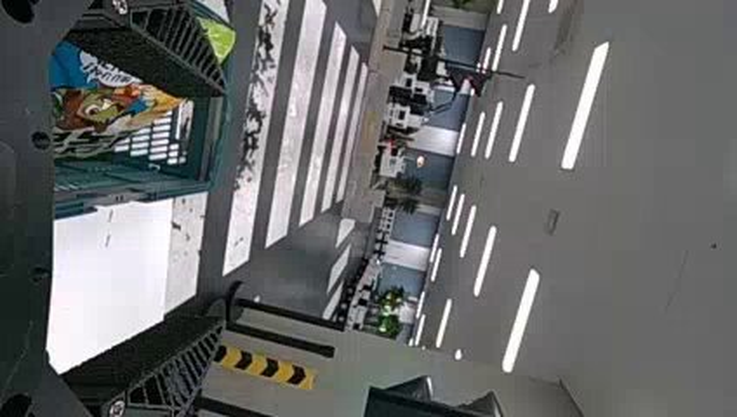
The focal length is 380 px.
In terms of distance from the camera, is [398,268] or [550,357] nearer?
[550,357]

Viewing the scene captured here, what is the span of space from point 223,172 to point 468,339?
537.5cm

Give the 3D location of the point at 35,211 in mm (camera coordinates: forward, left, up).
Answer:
(120, 107, -1)

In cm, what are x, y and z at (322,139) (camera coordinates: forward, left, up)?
(443.4, 54.3, 78.7)

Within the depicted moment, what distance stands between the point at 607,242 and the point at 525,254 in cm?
177.5

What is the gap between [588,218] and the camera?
3.27 metres

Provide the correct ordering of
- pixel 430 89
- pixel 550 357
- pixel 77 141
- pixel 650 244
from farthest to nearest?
pixel 430 89, pixel 550 357, pixel 650 244, pixel 77 141

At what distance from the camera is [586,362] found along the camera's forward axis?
2760 millimetres

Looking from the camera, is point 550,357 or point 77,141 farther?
point 550,357

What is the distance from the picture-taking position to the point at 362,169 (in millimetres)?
7034

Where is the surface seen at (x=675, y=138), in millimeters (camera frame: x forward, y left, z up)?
(2379, -1954, 438)

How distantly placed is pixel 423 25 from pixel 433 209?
21.816 ft

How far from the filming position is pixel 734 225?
1803 millimetres

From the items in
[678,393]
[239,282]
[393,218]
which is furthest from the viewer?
[393,218]

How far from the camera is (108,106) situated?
0.35m

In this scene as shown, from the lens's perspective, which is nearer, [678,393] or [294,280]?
[678,393]

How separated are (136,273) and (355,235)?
893.0cm

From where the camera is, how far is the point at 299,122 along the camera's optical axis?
351.1cm

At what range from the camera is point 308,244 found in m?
4.87

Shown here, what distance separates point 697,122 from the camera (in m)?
2.21

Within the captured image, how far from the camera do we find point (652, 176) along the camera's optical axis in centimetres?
251.1

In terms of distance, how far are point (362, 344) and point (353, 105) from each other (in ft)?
12.33

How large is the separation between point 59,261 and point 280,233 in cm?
324.9
